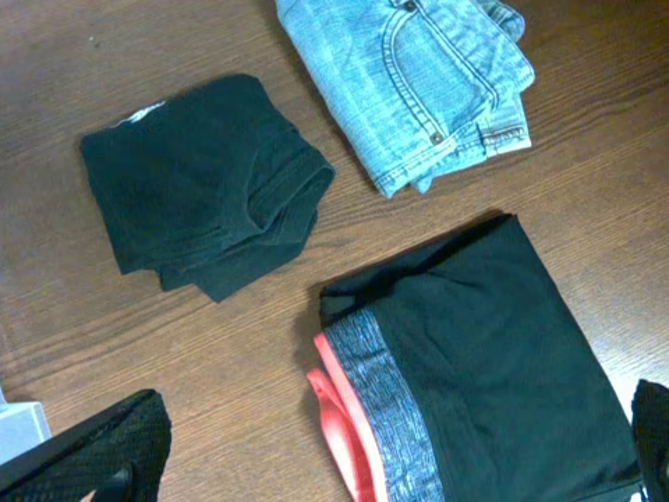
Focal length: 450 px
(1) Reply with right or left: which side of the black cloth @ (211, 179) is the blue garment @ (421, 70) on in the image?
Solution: right
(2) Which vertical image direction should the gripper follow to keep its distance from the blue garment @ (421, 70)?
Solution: down
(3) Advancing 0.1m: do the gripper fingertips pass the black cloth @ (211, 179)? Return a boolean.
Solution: False
